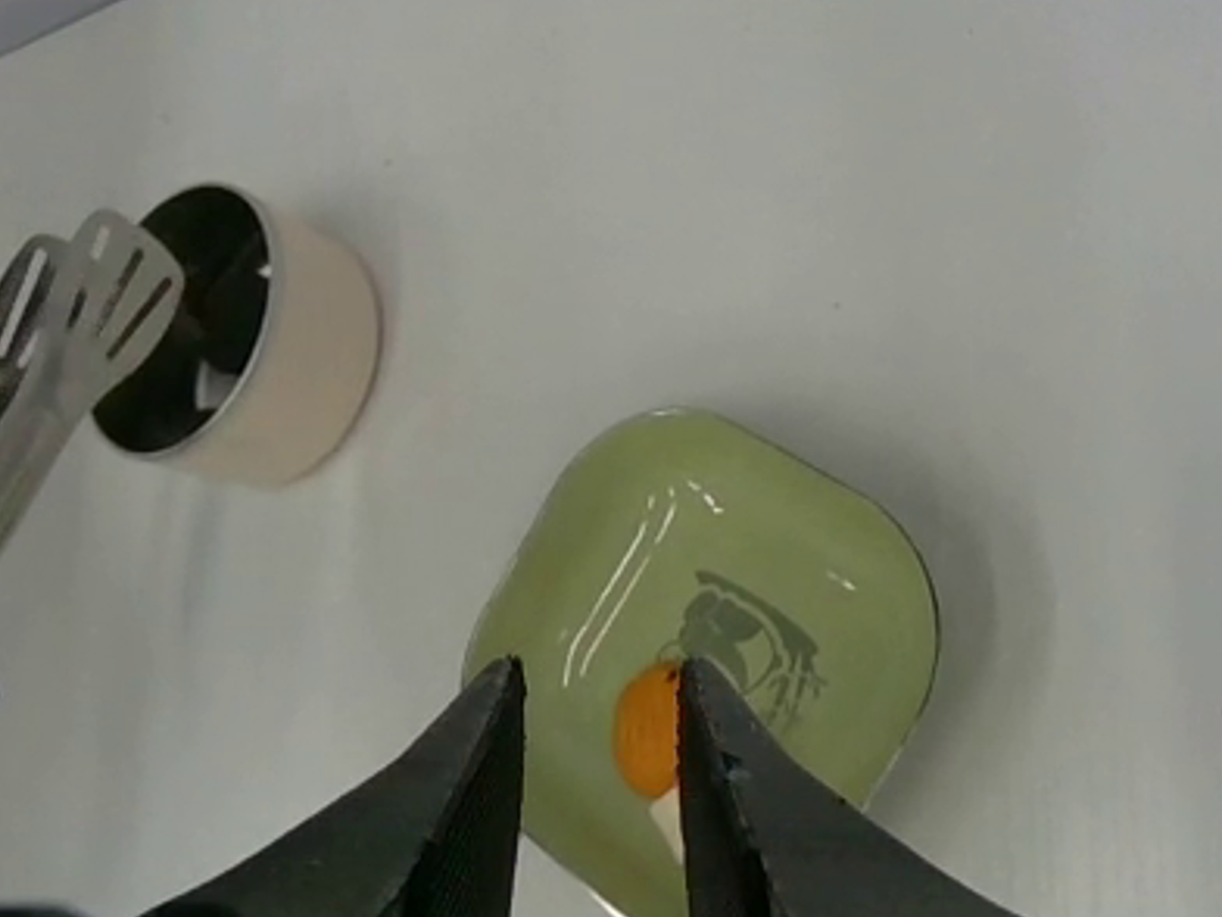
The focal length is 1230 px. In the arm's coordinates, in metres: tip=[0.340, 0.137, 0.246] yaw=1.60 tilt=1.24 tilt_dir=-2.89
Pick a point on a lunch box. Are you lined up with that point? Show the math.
Lunch box: pixel (297, 347)
Going straight down, the gripper lands at: (1036, 798)
Error right in the picture ≈ -0.246 m
Error up in the picture ≈ 0.171 m
Picture right, in the arm's axes = (cos(yaw), sin(yaw)) = (cos(1.60), sin(1.60)) = (-0.029, 1.000)
Picture up, in the arm's axes = (-sin(yaw), cos(yaw)) = (-1.000, -0.029)
Move = error right * picture right + error up * picture up = -0.246 * (-0.029, 1.000) + 0.171 * (-1.000, -0.029) = (-0.164, -0.251) m
Target = tip + move = (0.340, 0.137) + (-0.164, -0.251) = (0.176, -0.114) m
Length of the move = sqrt((-0.164)^2 + (-0.251)^2) = 0.300 m
Lined up (within 0.02 m)? 0.300 >= 0.02, so no
